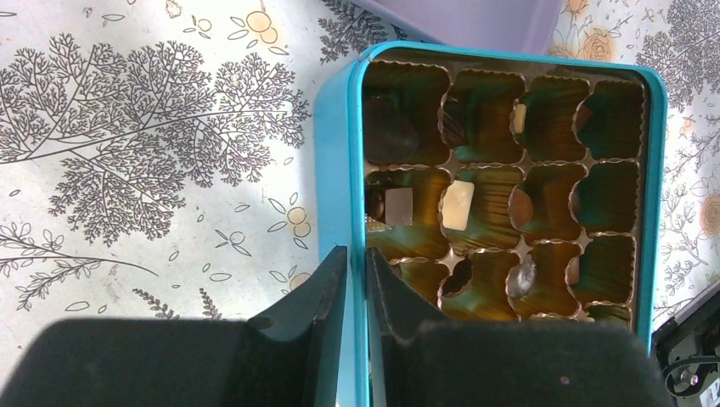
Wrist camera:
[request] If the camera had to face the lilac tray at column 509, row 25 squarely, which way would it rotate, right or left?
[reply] right
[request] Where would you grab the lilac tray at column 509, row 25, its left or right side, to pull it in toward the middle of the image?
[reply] left
